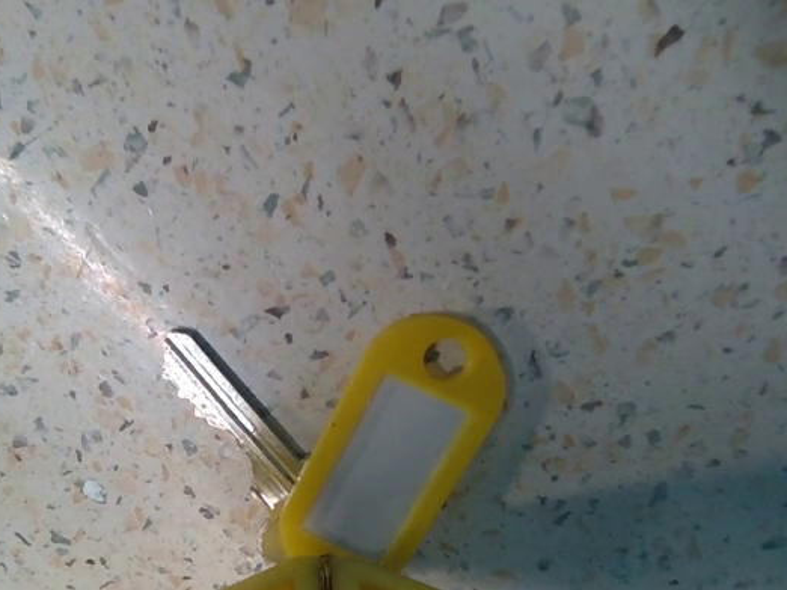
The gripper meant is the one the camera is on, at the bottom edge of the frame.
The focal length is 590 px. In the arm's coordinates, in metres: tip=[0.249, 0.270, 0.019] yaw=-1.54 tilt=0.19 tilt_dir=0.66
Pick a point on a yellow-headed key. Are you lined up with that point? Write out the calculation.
Yellow-headed key: pixel (395, 447)
Spot straight below the gripper: (332, 556)
Error right in the picture ≈ 0.010 m
Error up in the picture ≈ 0.023 m
Picture right, in the arm's axes = (cos(yaw), sin(yaw)) = (cos(-1.54), sin(-1.54)) = (0.031, -1.000)
Picture up, in the arm's axes = (-sin(yaw), cos(yaw)) = (1.000, 0.031)
Move = error right × picture right + error up × picture up = 0.010 × (0.031, -1.000) + 0.023 × (1.000, 0.031) = (0.023, -0.009) m
New position = tip + move = (0.249, 0.270) + (0.023, -0.009) = (0.272, 0.261) m
Distance to move = √(0.023² + (-0.009)²) = 0.025 m
Lined up (within 0.02 m)? 0.025 ≥ 0.02, so no
